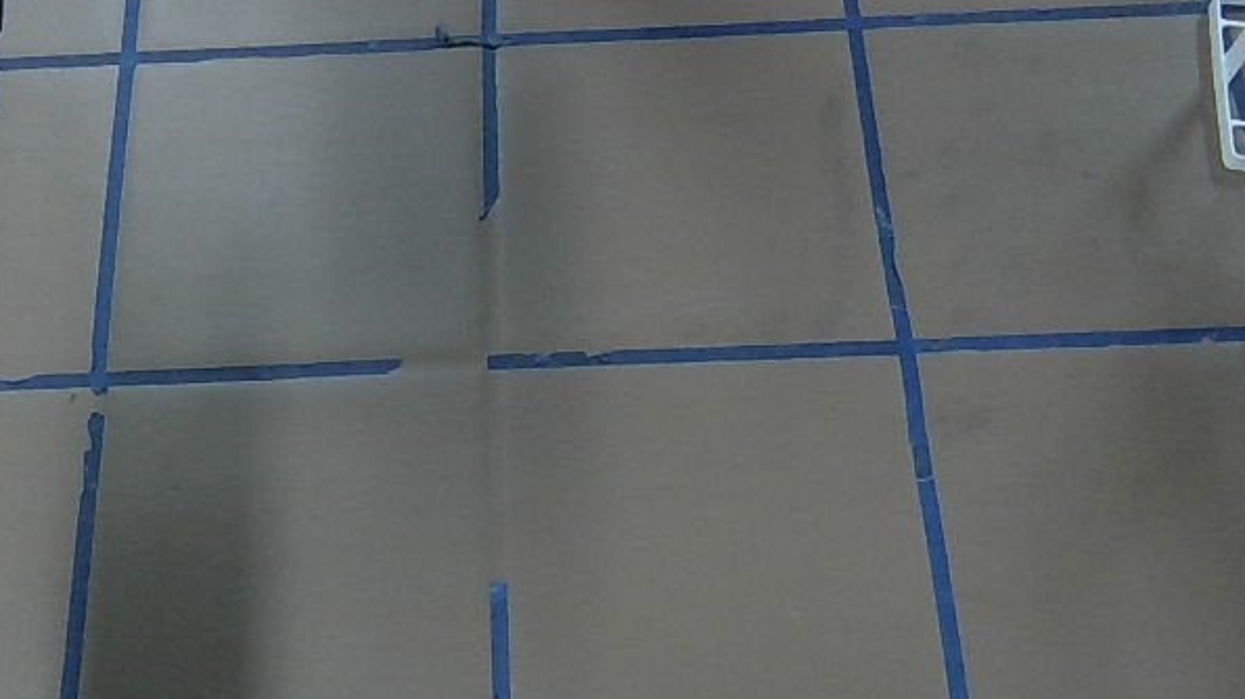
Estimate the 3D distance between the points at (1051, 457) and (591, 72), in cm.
37.6
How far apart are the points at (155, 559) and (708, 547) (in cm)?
31.6
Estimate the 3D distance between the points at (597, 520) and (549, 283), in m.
0.157
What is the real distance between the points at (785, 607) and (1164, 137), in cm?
40.2
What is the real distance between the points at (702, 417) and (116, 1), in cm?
49.8
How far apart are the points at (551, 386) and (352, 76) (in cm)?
26.7
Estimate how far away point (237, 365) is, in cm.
89.6
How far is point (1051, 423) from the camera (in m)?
0.851
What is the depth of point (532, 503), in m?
0.845
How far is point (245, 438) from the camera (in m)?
0.871
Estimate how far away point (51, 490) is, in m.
0.867
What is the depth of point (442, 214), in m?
0.934
